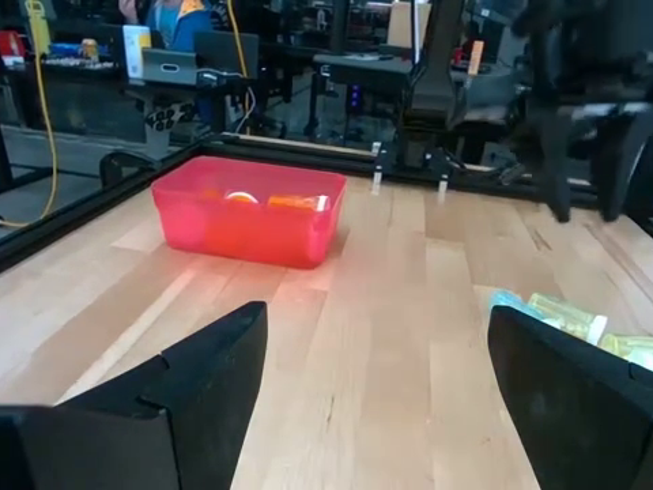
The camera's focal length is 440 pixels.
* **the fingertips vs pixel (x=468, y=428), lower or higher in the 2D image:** Higher.
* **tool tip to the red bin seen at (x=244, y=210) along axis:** 306 mm.
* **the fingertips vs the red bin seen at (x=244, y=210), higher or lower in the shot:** Lower.
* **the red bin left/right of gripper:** Left.
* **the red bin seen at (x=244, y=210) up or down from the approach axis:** Down.
